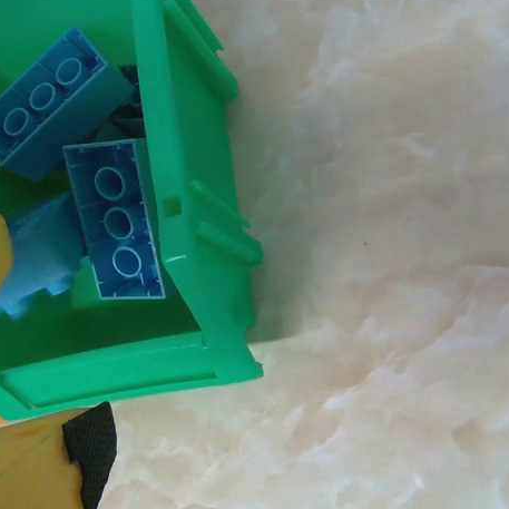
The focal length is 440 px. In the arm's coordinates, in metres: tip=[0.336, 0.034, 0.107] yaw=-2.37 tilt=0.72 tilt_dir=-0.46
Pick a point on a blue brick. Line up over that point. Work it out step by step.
Blue brick: at (58, 103)
Going straight down, the gripper lands at: (382, 396)
Gap right in the picture ~ -0.128 m
Gap up in the picture ~ 0.123 m
Picture right, in the arm's axes = (cos(yaw), sin(yaw)) = (cos(-2.37), sin(-2.37)) = (-0.717, -0.697)
Picture up, in the arm's axes = (-sin(yaw), cos(yaw)) = (0.697, -0.717)
Move = gap right * picture right + gap up * picture up = -0.128 * (-0.717, -0.697) + 0.123 * (0.697, -0.717) = (0.178, 0.001) m
New position = tip + move = (0.336, 0.034) + (0.178, 0.001) = (0.514, 0.035) m
Distance to move = sqrt(0.178**2 + 0.001**2) = 0.178 m
Already lined up (within 0.02 m)? 0.178 >= 0.02, so no
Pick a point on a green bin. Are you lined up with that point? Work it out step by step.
Green bin: at (159, 354)
Going straight down, the gripper lands at: (382, 396)
Gap right in the picture ~ -0.078 m
Gap up in the picture ~ 0.016 m
Picture right, in the arm's axes = (cos(yaw), sin(yaw)) = (cos(-2.37), sin(-2.37)) = (-0.717, -0.697)
Picture up, in the arm's axes = (-sin(yaw), cos(yaw)) = (0.697, -0.717)
Move = gap right * picture right + gap up * picture up = -0.078 * (-0.717, -0.697) + 0.016 * (0.697, -0.717) = (0.067, 0.043) m
New position = tip + move = (0.336, 0.034) + (0.067, 0.043) = (0.403, 0.077) m
Distance to move = sqrt(0.067**2 + 0.043**2) = 0.080 m
Lined up (within 0.02 m)? 0.080 >= 0.02, so no
